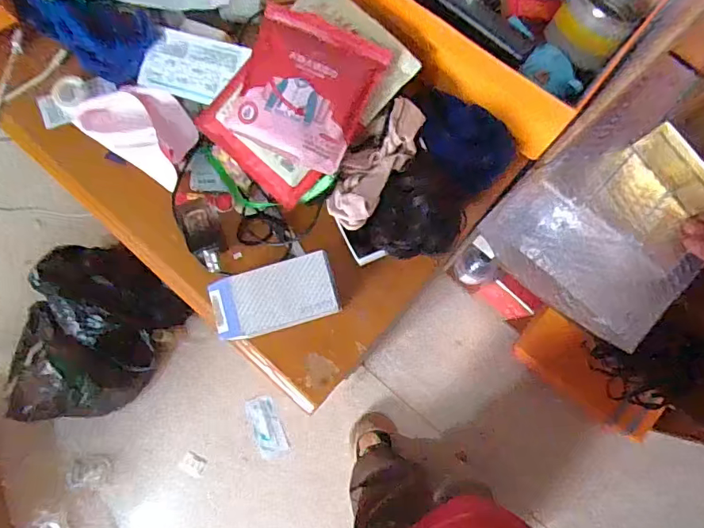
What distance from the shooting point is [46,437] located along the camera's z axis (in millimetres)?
1200

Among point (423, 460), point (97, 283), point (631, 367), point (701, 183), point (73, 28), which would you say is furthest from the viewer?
point (423, 460)

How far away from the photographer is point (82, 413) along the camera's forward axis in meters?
1.05

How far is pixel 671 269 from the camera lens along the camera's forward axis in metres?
0.47

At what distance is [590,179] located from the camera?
48.4 centimetres

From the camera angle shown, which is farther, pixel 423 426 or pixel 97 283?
pixel 423 426

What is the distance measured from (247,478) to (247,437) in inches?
3.71

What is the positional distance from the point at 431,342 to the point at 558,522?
0.47 metres

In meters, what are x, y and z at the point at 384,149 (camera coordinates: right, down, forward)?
(0.032, -0.113, 0.485)

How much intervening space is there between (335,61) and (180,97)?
194 millimetres

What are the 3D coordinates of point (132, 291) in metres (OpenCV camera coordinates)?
(-0.474, 0.059, 1.063)

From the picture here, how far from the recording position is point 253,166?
1.620 ft

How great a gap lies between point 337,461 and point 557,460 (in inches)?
19.25

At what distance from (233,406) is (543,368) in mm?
703

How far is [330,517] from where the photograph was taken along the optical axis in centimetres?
109.9

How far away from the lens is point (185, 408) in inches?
44.64

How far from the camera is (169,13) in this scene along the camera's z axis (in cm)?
56.0

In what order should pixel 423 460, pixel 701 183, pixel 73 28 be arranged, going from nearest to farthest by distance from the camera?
pixel 701 183, pixel 73 28, pixel 423 460

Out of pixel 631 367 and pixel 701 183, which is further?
pixel 631 367

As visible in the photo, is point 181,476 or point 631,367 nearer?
point 631,367

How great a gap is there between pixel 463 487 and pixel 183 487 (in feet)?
2.10

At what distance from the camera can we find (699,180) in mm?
447

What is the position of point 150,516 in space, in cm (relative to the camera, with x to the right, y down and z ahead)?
(-46.2, 57.8, 112.5)
